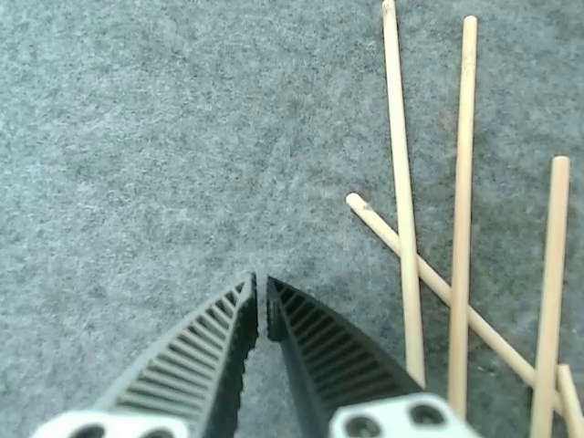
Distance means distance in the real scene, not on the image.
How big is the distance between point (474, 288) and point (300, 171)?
77mm

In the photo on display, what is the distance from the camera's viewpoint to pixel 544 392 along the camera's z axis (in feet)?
0.440

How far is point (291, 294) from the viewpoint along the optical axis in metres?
0.123

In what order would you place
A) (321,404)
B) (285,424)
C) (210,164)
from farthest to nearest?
(210,164)
(285,424)
(321,404)

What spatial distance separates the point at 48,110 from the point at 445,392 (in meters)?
0.181

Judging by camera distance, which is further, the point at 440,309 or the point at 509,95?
the point at 509,95

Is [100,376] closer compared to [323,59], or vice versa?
[100,376]

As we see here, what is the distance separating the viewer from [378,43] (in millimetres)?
173

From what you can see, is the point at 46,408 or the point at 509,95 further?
the point at 509,95

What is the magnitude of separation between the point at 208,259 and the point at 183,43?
0.092 m

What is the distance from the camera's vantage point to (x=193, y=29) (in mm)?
174

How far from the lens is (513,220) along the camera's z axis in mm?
155

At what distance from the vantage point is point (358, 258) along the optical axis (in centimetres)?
15.1

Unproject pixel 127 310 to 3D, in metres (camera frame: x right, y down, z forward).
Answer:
(-0.058, 0.032, 0.145)

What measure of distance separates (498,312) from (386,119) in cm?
8.3

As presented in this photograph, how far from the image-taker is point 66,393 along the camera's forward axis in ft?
0.451

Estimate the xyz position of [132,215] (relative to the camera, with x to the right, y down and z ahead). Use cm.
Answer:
(-5.9, -0.1, 15.4)

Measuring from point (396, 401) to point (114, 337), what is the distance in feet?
0.341

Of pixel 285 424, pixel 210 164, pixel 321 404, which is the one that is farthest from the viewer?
pixel 210 164

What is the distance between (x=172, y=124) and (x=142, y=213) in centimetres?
3.8

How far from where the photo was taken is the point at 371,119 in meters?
0.165

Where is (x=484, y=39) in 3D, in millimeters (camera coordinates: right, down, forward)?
(82, -76, 176)

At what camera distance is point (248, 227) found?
0.153 meters
